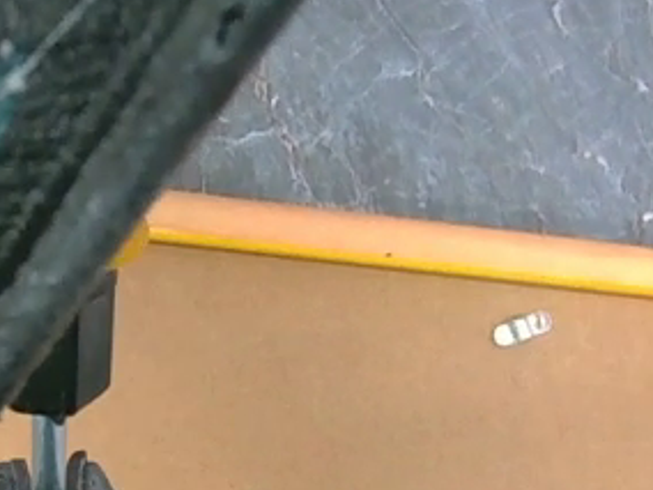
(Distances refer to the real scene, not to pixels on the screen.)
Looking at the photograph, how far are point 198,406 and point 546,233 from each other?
15.4cm

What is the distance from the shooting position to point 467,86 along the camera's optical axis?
1.361 ft

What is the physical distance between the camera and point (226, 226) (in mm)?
347

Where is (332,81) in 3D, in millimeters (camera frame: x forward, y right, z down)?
(394, -1, -60)

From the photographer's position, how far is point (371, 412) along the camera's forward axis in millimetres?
353

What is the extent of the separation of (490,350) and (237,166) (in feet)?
0.36

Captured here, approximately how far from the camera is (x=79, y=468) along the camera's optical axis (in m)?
0.13

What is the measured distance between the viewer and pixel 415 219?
37.9cm

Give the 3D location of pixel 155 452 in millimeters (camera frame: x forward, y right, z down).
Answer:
(320, -55, 68)

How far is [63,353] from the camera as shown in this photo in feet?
0.32

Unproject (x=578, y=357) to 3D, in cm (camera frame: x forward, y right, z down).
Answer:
(38.9, 8.7, 4.2)

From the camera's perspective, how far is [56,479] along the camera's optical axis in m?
0.12

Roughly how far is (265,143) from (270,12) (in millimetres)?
333

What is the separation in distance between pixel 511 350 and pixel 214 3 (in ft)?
1.13

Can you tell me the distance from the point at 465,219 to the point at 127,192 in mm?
354

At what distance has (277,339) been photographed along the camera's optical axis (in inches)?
13.69

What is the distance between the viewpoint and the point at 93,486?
0.402ft
